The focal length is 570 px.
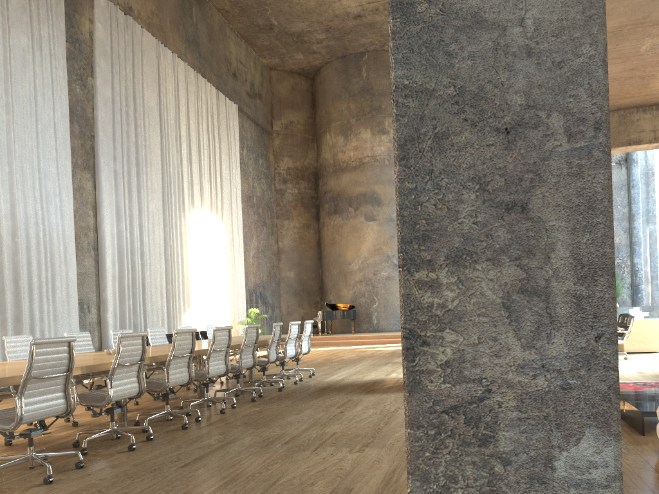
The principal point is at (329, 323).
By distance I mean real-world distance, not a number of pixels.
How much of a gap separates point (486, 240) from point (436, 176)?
181 mm

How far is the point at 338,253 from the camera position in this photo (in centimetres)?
2343

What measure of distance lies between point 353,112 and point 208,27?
666 cm

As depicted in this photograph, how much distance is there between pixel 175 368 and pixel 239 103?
17.1m

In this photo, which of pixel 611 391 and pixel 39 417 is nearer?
pixel 611 391

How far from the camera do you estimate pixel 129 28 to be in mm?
13865

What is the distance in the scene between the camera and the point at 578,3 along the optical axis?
3.81 ft

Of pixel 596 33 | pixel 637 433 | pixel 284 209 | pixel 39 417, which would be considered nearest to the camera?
pixel 596 33

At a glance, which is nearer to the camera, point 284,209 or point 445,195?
point 445,195

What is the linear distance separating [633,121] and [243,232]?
573 inches

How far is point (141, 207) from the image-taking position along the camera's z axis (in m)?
14.1

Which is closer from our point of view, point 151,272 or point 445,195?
point 445,195

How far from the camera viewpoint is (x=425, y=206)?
49.4 inches

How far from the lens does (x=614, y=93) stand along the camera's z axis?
743cm

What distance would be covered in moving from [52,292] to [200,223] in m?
6.58

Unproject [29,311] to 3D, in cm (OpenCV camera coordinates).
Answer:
(-559, -22, 1056)

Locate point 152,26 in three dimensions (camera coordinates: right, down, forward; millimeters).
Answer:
(-4773, -7992, 15224)

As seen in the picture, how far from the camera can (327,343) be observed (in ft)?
67.8

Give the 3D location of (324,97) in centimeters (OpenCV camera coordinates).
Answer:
(-20, -947, 2369)

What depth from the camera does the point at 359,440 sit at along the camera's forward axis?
4.91 metres

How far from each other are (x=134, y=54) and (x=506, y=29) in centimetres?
1512

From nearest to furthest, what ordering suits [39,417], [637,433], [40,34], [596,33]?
[596,33]
[39,417]
[637,433]
[40,34]

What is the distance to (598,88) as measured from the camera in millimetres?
1157
